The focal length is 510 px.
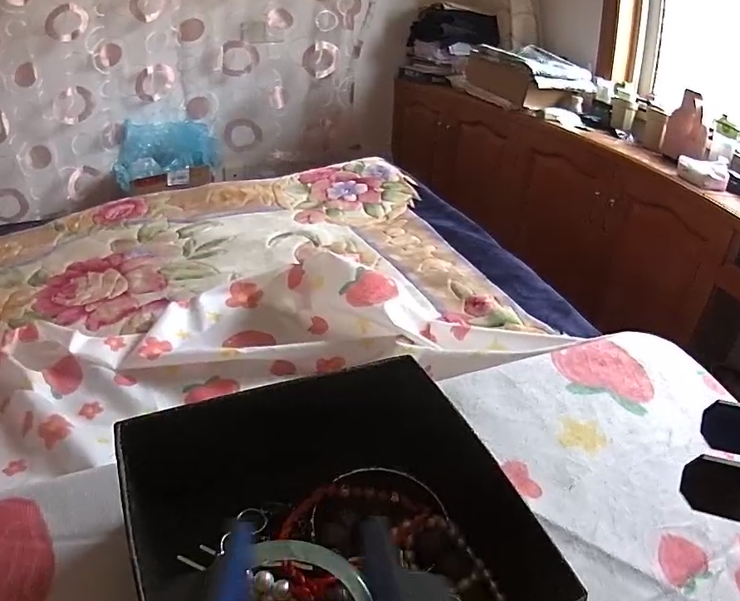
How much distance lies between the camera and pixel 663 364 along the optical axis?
344mm

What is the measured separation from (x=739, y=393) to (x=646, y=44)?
1.290 meters

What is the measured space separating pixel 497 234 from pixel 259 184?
0.891 metres

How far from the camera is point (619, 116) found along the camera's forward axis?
5.096 ft

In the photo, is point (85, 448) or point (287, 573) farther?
point (85, 448)

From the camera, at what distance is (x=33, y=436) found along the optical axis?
20.03 inches

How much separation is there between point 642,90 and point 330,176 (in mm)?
1308

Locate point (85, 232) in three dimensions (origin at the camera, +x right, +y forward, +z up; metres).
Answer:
(-0.651, 1.058, 0.187)

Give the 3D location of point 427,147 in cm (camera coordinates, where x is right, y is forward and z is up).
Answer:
(24.2, 203.6, 63.4)

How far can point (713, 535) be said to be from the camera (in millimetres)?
215

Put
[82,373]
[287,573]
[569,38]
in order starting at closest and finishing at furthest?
[287,573], [82,373], [569,38]

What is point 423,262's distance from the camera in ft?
3.401

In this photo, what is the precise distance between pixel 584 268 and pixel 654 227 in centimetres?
29.2

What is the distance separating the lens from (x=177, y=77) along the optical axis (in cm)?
169.9

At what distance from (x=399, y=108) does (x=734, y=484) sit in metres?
2.213

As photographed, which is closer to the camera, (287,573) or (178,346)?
(287,573)

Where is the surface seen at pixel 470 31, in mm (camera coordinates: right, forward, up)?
(426, 1846, 1106)

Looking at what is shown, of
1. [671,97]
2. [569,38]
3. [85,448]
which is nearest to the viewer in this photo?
[85,448]

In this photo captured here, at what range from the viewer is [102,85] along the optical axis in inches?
61.48

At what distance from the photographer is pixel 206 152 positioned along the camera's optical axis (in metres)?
1.778

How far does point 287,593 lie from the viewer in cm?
15.6

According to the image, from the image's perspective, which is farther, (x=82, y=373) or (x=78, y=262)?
(x=78, y=262)

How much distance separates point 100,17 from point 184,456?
1857 mm
